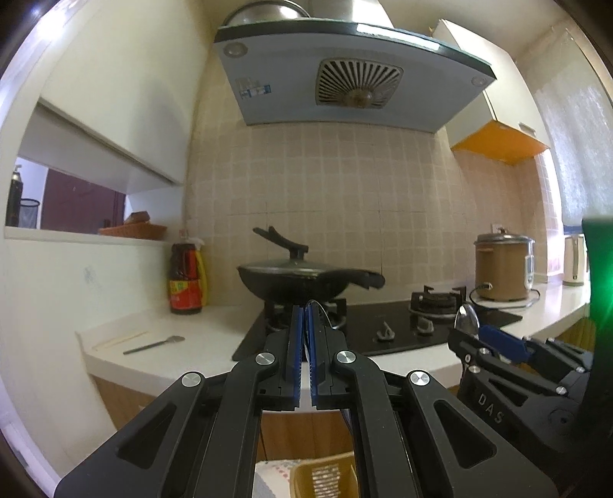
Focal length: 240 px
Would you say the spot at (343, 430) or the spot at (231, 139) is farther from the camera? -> The spot at (231, 139)
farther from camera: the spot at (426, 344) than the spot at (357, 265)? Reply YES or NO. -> NO
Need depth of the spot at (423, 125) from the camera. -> 0.878 m
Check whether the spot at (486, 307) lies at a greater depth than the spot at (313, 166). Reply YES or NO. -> NO
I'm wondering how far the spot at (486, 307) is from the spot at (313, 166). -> 0.822 m
